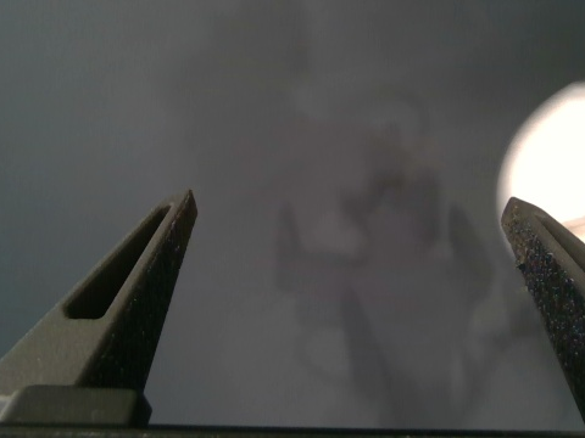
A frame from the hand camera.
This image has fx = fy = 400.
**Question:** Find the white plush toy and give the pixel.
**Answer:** not in view

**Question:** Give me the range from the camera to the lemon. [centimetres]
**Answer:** not in frame

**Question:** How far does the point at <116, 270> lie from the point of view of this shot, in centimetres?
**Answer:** 9.2

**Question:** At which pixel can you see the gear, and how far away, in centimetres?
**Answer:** no gear in this image

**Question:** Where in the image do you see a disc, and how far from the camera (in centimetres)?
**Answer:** <561, 158>, 21.8 cm

